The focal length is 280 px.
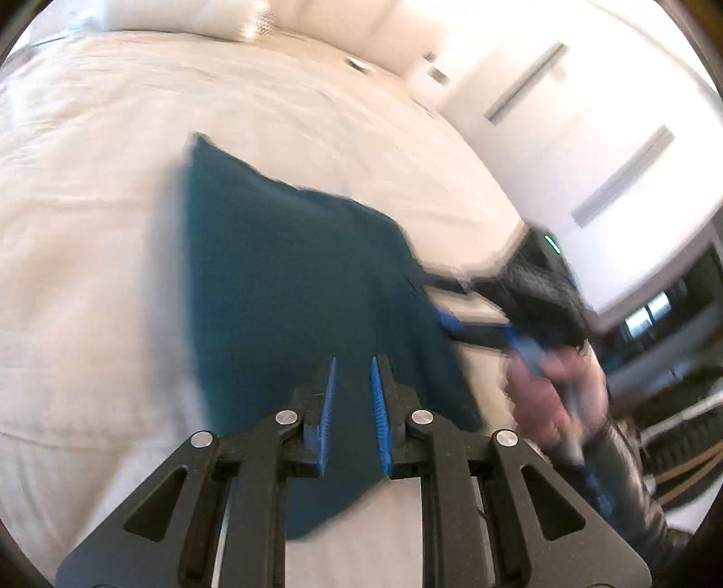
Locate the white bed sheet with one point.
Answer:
(91, 226)

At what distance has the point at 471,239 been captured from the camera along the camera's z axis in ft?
1.818

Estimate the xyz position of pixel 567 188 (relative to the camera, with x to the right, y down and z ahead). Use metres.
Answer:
(1.427, -0.698, 1.370)

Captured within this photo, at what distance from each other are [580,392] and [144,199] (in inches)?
17.72

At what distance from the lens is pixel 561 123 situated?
1.284 meters

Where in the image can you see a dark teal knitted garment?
(288, 280)

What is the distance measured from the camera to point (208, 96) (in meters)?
0.344

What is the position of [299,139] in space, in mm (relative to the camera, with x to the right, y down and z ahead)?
(-89, -252, 405)

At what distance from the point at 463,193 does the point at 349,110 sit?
383 mm

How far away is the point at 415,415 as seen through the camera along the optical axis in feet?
0.264

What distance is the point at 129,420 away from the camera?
0.128 meters

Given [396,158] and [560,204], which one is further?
[560,204]

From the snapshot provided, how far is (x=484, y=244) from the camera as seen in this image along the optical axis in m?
0.586

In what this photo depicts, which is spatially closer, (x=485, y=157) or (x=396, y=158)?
(x=396, y=158)

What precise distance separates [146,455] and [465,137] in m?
2.595

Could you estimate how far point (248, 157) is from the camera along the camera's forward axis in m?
0.317

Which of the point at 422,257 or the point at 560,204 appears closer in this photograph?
the point at 422,257

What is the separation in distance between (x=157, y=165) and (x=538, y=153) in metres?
2.168

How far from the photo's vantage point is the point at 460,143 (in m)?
1.203
